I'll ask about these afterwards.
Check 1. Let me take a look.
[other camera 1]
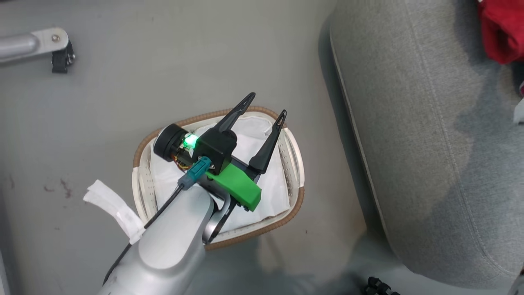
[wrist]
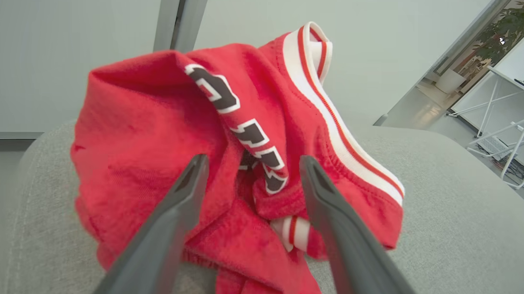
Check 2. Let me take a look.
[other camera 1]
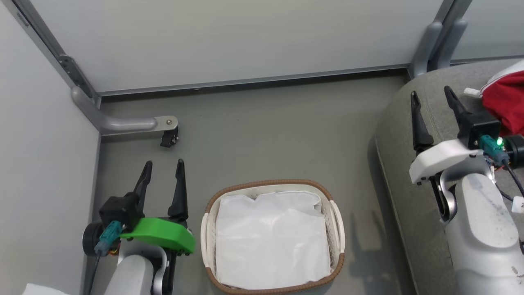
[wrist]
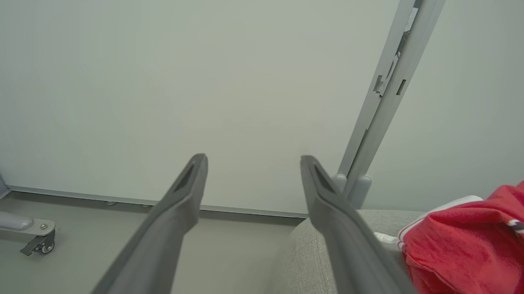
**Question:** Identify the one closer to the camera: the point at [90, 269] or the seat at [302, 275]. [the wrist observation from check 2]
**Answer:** The seat at [302, 275].

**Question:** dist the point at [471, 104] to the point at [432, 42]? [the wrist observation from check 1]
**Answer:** 117.1 inches.

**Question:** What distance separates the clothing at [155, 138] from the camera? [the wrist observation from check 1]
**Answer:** 4.2 inches.

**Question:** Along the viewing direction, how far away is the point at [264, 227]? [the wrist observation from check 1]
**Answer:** 5.3 inches.

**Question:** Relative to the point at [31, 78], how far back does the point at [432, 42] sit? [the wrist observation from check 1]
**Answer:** 16.4 inches.

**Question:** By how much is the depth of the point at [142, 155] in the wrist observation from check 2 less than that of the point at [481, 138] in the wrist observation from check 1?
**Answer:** 86.4 inches.

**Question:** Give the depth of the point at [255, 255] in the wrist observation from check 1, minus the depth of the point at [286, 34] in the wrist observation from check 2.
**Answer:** -13.4 inches.

